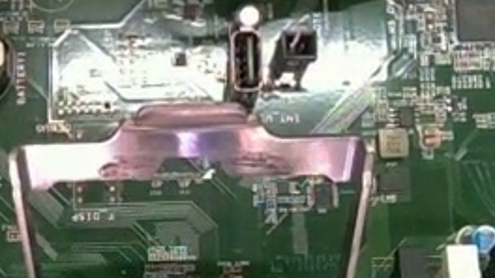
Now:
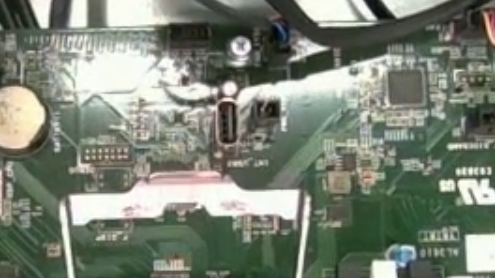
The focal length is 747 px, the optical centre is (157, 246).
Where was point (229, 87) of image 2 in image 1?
[249, 14]
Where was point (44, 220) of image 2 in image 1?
[3, 194]
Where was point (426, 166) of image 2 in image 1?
out of view
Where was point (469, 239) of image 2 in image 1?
out of view
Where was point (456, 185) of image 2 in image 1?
out of view
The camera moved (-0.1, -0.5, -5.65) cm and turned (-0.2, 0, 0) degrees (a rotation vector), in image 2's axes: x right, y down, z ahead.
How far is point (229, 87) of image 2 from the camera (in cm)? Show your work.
In image 1: (249, 14)
Lens distortion: small
Corrected for the turn = (249, 14) rotated by (0.2, 0, 0) degrees = (249, 11)
Parallax in y = 11 - 87 = -76 px
Pixels from centre = 11 - 246 = -235 px
Depth = (focal length · move down - pixels from centre · move ahead) / parallax = (747 · (-0.5) - (-235) · (-5.65)) / (-76) = (-373.5 - 1327.75) / (-76) = -1701.25 / (-76) = 22.4 cm
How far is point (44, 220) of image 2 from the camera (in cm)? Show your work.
In image 1: (3, 194)
Lens distortion: small
Corrected for the turn = (3, 194) rotated by (0.2, 0, 0) degrees = (3, 191)
Parallax in x = 3 - 44 = -41 px
Pixels from centre = 3 - 157 = -154 px
Depth = (focal length · move right - pixels from centre · move ahead) / parallax = (747 · (-0.1) - (-154) · (-5.65)) / (-41) = (-74.7 - 870.1) / (-41) = -944.8 / (-41) = 23.0 cm
